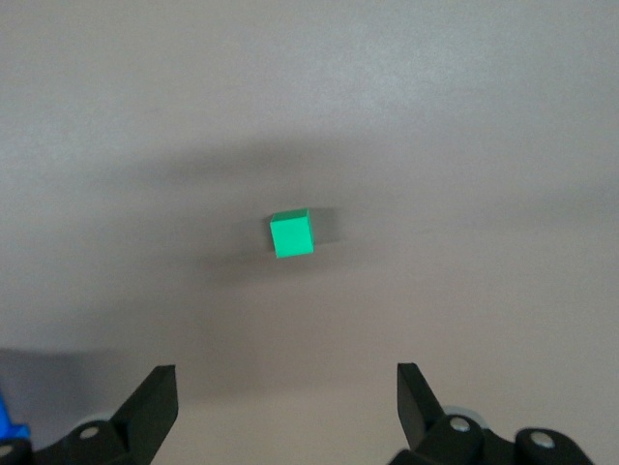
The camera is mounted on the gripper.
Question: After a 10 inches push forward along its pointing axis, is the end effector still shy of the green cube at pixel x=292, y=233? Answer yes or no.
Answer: No

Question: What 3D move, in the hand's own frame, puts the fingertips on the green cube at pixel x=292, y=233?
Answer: Left by 0.2 inches, then up by 1.5 inches, then forward by 7.6 inches

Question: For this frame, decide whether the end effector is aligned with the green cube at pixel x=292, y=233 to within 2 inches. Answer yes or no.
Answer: Yes

